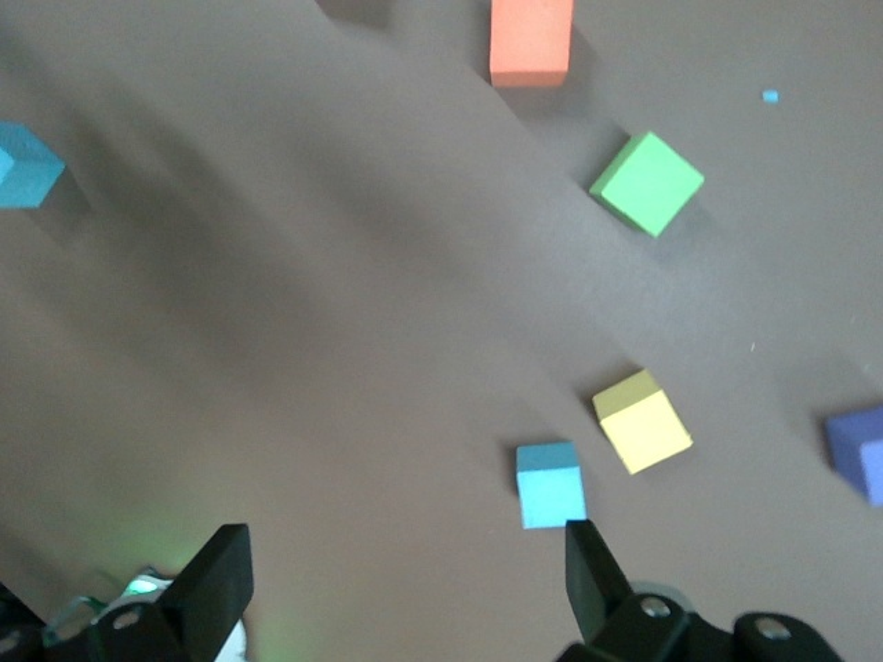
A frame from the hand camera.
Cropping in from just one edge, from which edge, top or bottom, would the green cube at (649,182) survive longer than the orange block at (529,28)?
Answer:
top
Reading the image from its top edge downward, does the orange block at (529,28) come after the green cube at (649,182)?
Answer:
no
